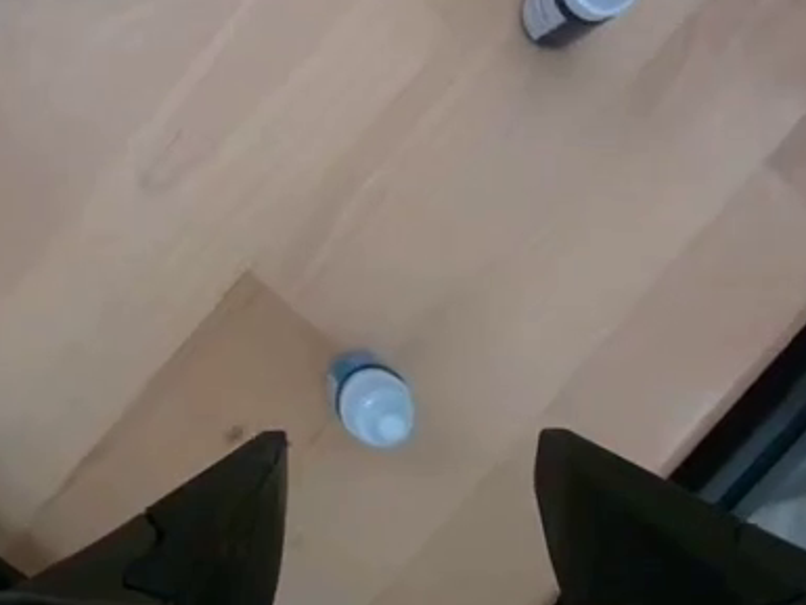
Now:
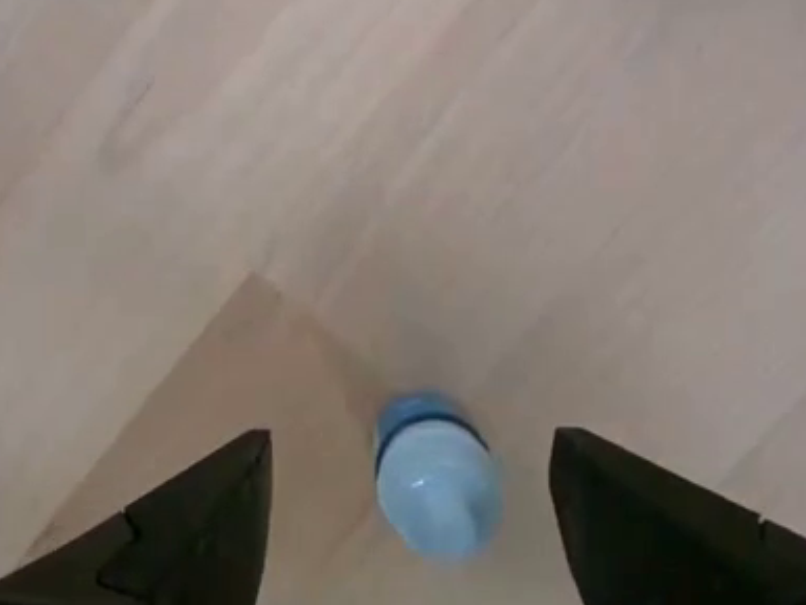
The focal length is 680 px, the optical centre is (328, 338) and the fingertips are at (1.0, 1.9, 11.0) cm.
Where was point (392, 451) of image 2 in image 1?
[346, 388]
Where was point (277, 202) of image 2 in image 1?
[264, 223]
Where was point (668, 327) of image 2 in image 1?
[514, 306]
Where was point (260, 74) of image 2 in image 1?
[256, 132]
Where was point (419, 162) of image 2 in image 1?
[363, 195]
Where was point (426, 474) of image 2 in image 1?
[369, 400]
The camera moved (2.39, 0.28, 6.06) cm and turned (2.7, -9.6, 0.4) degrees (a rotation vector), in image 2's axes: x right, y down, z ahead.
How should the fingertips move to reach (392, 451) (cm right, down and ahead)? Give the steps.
In image 1: (346, 388)
Lens distortion: small
Without the rotation = (346, 388) rotated by (-2.7, 9.6, -0.4) degrees = (462, 421)
Shift in x = 462 - 392 = 70 px
Pixels from centre = 462 - 328 = 134 px
Depth = (focal length × move right - pixels from centre × move ahead) / shift = (680 × 2.39 - 134 × 6.06) / 70 = (1625.2 - 812.04) / 70 = 813.16 / 70 = 11.6 cm
Right of the camera = (x - centre x) × depth / focal length = (392 - 328) × 11.6 / 680 = 1.1 cm
Down from the camera = (y - centre y) × depth / focal length = (451 - 338) × 11.6 / 680 = 1.9 cm
From the fingertips = (right, down, depth) - fingertips = (1.1, 1.9, 11.6) - (1.0, 1.9, 11.0) = (0.1, 0.0, 0.6) cm
Would closing now pinch that exact spot? maybe
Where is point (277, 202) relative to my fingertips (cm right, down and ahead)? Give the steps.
In image 1: (264, 223)
Lens distortion: small
Without the rotation = (264, 223) rotated by (-2.7, 9.6, -0.4) degrees = (378, 256)
Shift in x = 378 - 277 = 101 px
Pixels from centre = 378 - 328 = 50 px
Depth = (focal length × move right - pixels from centre × move ahead) / shift = (680 × 2.39 - 50 × 6.06) / 101 = (1625.2 - 303) / 101 = 1322.2 / 101 = 13.1 cm
Right of the camera = (x - centre x) × depth / focal length = (277 - 328) × 13.1 / 680 = -1.0 cm
Down from the camera = (y - centre y) × depth / focal length = (202 - 338) × 13.1 / 680 = -2.6 cm
From the fingertips = (right, down, depth) - fingertips = (-1.0, -2.6, 13.1) - (1.0, 1.9, 11.0) = (-2.0, -4.5, 2.1) cm
Would closing now pinch that exact spot? no
